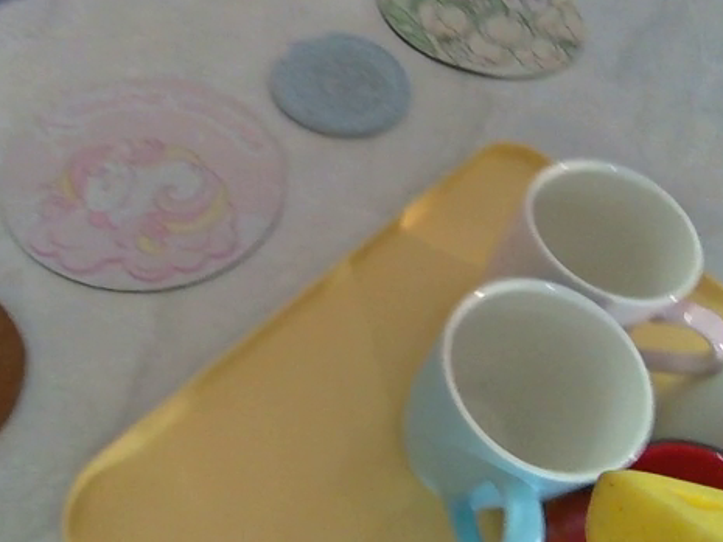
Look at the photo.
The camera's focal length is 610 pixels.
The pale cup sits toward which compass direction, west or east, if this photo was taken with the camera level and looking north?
east
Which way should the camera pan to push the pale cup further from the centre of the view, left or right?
left
